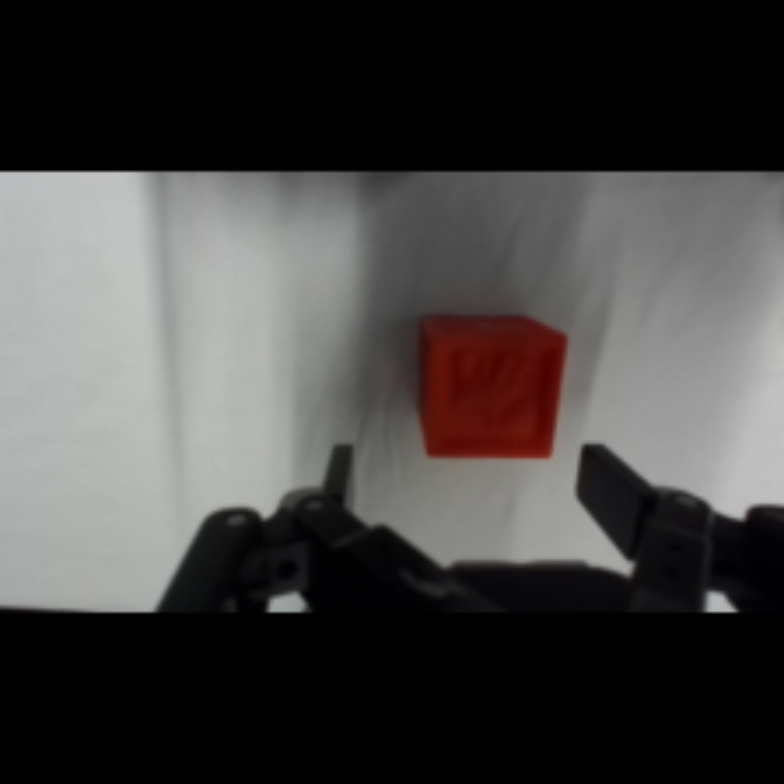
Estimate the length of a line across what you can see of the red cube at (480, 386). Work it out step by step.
Actual span ≈ 5.5 cm
Edge pixels: (425, 386), (558, 386)
Apparent span = 558 - 425 = 133 px
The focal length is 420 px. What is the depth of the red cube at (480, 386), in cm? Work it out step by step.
Distance from the camera = focal length · actual span / apparent span = 420 · 5.5 / 133 = 17.4 cm
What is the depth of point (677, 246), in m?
0.207
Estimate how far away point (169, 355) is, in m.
0.226
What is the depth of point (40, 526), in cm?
26.1
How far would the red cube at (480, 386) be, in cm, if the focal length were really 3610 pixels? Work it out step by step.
Distance from the camera = focal length · actual span / apparent span = 3610 · 5.5 / 133 = 149.3 cm
